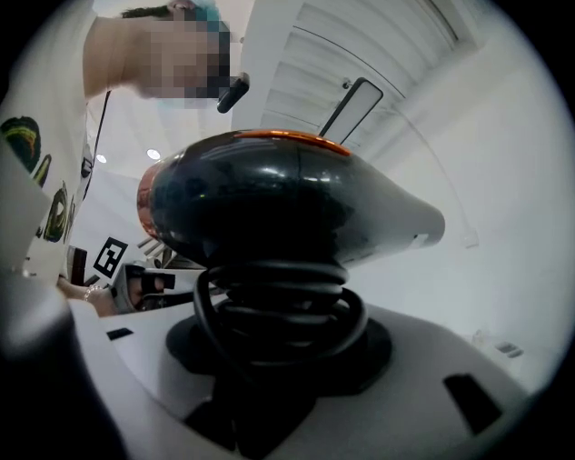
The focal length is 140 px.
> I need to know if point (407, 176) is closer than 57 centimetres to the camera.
No.
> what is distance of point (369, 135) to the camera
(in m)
1.119
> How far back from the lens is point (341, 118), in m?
0.710
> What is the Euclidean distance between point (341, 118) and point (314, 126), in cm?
44.1
